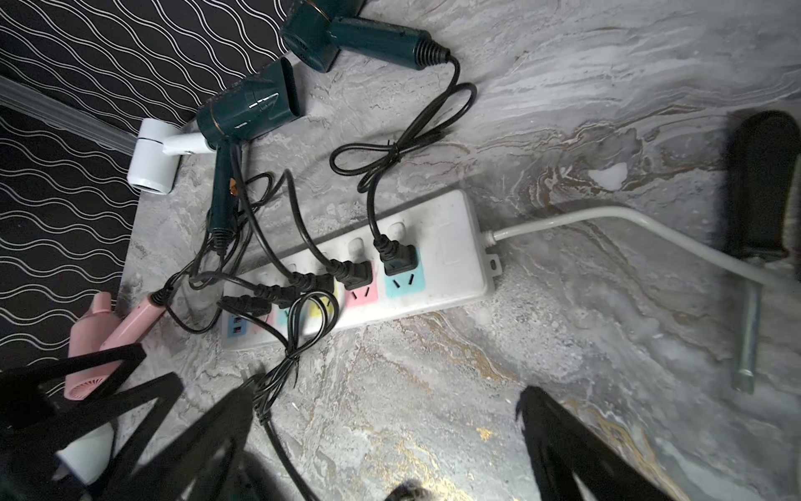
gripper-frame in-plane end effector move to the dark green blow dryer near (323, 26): left 83 millimetres; up 155 millimetres
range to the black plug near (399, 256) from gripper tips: 120 millimetres
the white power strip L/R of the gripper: right
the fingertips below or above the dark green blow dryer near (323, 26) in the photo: below
